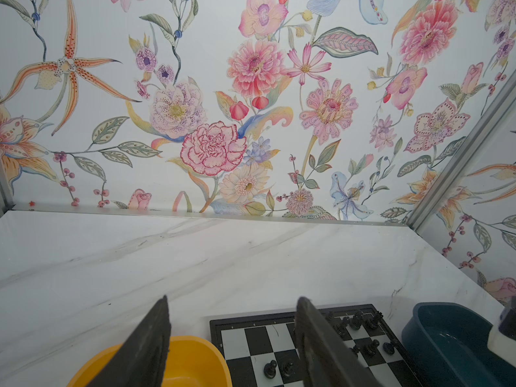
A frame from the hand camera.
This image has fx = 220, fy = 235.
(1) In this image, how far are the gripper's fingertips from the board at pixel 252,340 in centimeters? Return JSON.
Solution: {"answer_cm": 28.0}
